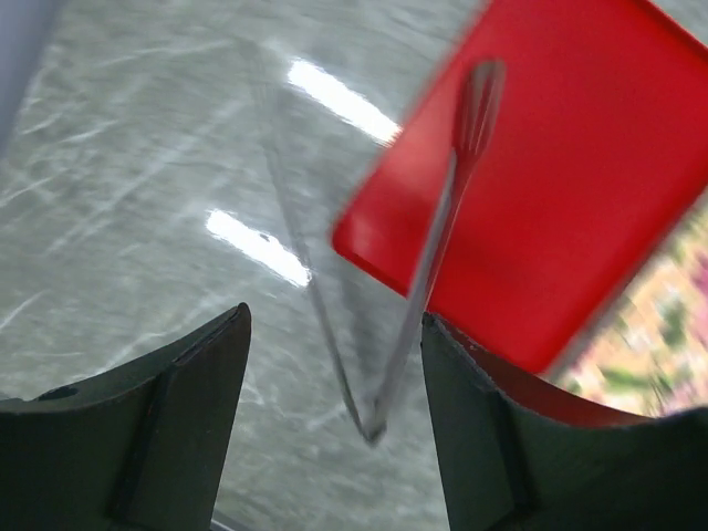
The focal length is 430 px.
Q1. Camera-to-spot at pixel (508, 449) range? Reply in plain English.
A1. The spot at pixel (508, 449) sits about 2.6 inches away.

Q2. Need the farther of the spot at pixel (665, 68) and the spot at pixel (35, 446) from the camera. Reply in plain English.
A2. That would be the spot at pixel (665, 68).

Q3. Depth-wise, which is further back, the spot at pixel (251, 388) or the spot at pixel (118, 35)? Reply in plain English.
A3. The more distant is the spot at pixel (251, 388).

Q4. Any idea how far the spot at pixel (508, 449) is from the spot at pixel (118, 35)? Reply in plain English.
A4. About 13.7 inches, straight-line.

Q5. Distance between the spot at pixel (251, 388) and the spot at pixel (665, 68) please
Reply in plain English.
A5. Looks like 15.0 inches.

